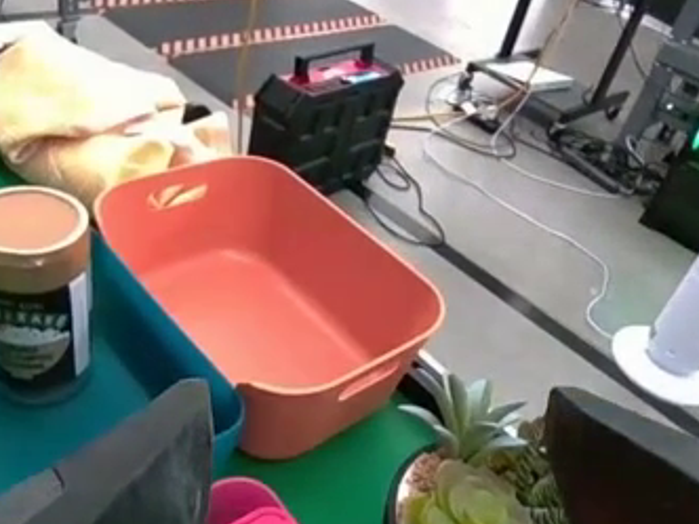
> Compare the depth of the point at 638,222 and the point at 9,310; which is closer to the camera?
Options: the point at 638,222 | the point at 9,310
the point at 9,310
> Compare the depth of the point at 68,127 and the point at 580,255; which is closer to the camera?
Options: the point at 68,127 | the point at 580,255
the point at 68,127
> Compare the depth of the point at 601,243 and the point at 304,501; which is closer to the camera?
Options: the point at 601,243 | the point at 304,501
the point at 304,501
> Tell me the distance between the point at 638,222 and the point at 9,310.
Options: 1350 centimetres | 294 centimetres | 630 centimetres
294 centimetres
> Depth estimate for the point at 472,154, please.
Options: 1306 centimetres | 497 centimetres | 806 centimetres | 307 centimetres
307 centimetres
> Please give distance of the point at 580,255 from the point at 304,501.
Options: 238 centimetres | 514 centimetres | 349 centimetres
238 centimetres
> So how far is the point at 601,243 from the point at 68,127?
Options: 247 centimetres | 370 centimetres | 555 centimetres
247 centimetres
